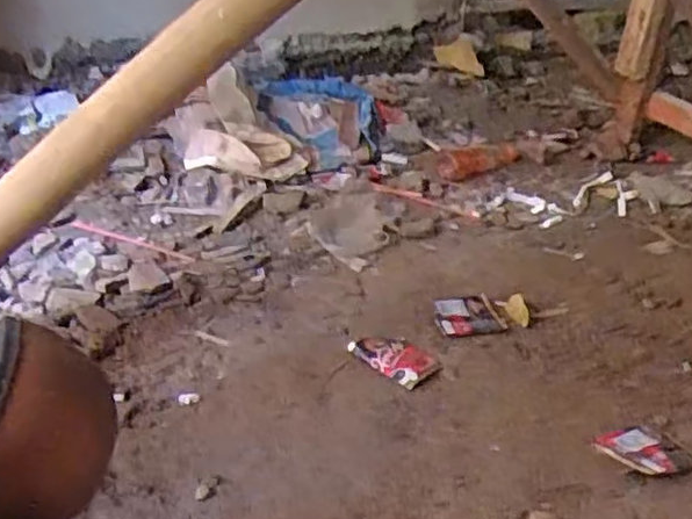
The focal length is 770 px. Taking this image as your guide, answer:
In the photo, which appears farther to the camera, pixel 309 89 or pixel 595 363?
pixel 309 89

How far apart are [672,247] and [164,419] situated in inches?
37.75

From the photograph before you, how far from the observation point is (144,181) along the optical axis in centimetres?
140.8

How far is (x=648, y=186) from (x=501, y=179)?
305 mm

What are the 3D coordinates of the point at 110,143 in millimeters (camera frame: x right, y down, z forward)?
(-180, -89, 597)

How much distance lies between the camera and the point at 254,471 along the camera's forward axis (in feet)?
2.74

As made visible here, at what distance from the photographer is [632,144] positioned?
5.563ft

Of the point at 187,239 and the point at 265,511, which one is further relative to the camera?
the point at 187,239

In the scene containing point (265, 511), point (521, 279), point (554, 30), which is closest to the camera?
point (265, 511)

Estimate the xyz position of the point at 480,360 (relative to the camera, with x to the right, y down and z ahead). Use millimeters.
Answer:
(178, 134, 1015)

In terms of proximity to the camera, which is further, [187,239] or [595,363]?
[187,239]

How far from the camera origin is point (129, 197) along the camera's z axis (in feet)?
4.47

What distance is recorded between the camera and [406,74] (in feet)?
6.12

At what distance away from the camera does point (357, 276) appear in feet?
3.91

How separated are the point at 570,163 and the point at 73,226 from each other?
3.354 feet

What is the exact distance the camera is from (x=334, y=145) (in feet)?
4.96

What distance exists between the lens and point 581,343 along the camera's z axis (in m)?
1.09

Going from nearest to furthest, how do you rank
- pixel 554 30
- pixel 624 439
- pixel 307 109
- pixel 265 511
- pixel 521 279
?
1. pixel 265 511
2. pixel 624 439
3. pixel 521 279
4. pixel 307 109
5. pixel 554 30

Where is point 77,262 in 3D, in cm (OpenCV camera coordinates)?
(-39.7, 0.5, 115.0)

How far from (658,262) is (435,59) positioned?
0.83 metres

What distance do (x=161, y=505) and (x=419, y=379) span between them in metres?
0.35

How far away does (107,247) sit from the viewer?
1217 millimetres

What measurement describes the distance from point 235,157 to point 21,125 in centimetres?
47.5
